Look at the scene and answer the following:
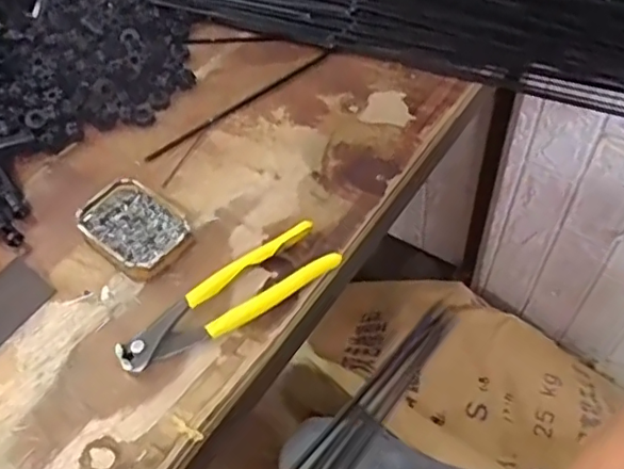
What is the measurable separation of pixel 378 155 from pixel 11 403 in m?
0.330

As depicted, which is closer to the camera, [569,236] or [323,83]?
[323,83]

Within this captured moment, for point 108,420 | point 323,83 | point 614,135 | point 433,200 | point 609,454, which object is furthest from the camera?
point 433,200

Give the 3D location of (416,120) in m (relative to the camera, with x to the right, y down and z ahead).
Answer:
(0.092, -0.099, 0.529)

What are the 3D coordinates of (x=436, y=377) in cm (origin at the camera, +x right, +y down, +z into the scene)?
(19.6, 22.6, 95.6)

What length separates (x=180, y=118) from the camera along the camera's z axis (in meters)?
0.563

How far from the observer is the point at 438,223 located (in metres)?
1.030

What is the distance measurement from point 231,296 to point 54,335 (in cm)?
12.9

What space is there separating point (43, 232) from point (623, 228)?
2.349ft

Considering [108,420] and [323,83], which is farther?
[323,83]

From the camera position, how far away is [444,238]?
1047mm

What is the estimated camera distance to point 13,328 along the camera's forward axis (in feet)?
1.444

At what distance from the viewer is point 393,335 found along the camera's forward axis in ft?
3.168

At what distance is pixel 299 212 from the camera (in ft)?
1.584

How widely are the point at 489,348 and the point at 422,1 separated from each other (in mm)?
598

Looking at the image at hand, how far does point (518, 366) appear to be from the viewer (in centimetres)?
96.6

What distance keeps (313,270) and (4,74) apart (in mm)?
358

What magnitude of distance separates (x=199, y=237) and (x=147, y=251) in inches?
1.66

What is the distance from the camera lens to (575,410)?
3.052 feet

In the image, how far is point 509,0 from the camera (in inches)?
21.52

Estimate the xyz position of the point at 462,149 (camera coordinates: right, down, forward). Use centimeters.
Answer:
(21.9, -12.3, 88.0)

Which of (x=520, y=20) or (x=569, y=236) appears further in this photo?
(x=569, y=236)

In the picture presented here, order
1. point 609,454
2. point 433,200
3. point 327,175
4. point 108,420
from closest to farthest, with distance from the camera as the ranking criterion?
point 609,454 < point 108,420 < point 327,175 < point 433,200
